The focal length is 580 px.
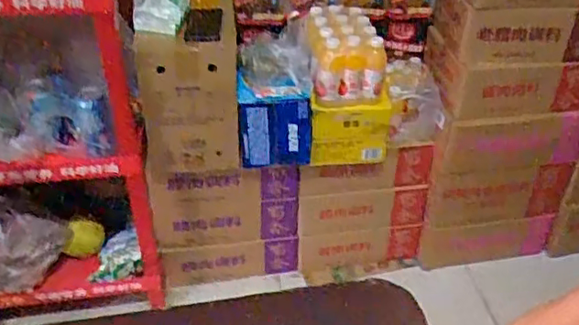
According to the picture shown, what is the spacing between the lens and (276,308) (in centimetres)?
77.6

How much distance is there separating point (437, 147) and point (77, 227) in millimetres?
932

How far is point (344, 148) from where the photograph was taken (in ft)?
4.68

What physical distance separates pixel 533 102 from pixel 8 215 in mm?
1277

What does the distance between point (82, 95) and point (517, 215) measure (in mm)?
1200

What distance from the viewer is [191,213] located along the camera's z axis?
5.022ft

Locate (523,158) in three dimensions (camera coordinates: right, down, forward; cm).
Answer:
(63.1, -0.9, 150.9)

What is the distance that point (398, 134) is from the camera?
57.14 inches

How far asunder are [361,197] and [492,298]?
1.929 feet

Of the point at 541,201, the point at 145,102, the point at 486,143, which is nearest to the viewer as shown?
the point at 145,102

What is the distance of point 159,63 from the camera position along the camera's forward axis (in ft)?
3.98

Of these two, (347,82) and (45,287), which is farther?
(45,287)

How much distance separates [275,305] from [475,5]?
945 millimetres

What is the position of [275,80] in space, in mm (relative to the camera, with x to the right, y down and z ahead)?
(-31, -185, 1305)

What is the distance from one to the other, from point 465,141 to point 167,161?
2.441ft

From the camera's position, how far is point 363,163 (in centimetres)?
147.3

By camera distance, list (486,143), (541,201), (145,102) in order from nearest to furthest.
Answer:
(145,102)
(486,143)
(541,201)

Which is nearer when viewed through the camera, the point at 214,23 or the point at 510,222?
the point at 214,23

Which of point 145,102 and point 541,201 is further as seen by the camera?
point 541,201

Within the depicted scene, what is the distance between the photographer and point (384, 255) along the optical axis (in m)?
1.72

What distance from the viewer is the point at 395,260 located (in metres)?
1.74

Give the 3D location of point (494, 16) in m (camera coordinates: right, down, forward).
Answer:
(0.490, -0.349, 1.335)

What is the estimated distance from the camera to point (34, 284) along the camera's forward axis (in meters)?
1.49
